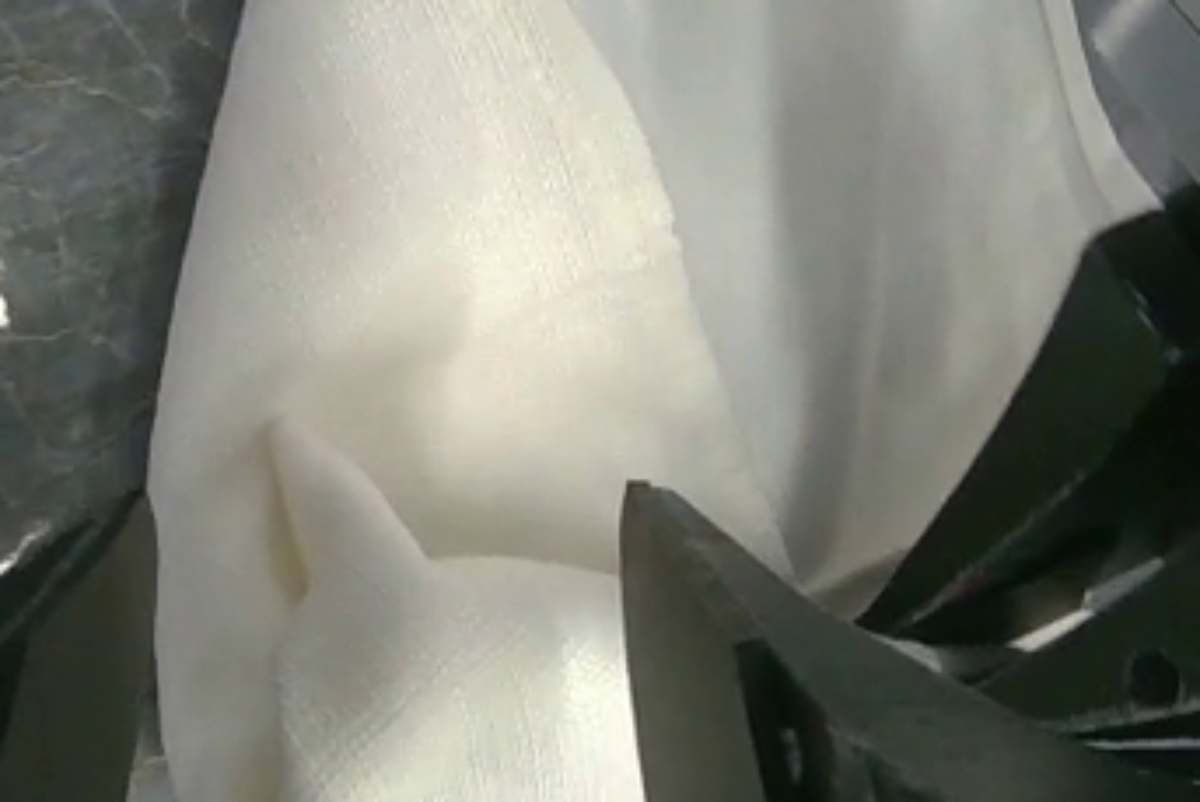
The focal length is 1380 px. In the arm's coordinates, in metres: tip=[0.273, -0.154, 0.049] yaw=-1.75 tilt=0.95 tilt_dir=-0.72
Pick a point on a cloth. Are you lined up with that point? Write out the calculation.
Cloth: at (666, 141)
Where the gripper would land if lowered straight down: (248, 482)
Offset right in the image ≈ 0.085 m
Offset up in the image ≈ 0.045 m
Image right, in the arm's axes = (cos(yaw), sin(yaw)) = (cos(-1.75), sin(-1.75)) = (-0.178, -0.984)
Image up, in the arm's axes = (-sin(yaw), cos(yaw)) = (0.984, -0.178)
Move = offset right × image right + offset up × image up = 0.085 × (-0.178, -0.984) + 0.045 × (0.984, -0.178) = (0.029, -0.092) m
New position = tip + move = (0.273, -0.154) + (0.029, -0.092) = (0.302, -0.246) m
Length of the move = √(0.029² + (-0.092)²) = 0.096 m
Lined up (within 0.02 m)? 0.096 ≥ 0.02, so no
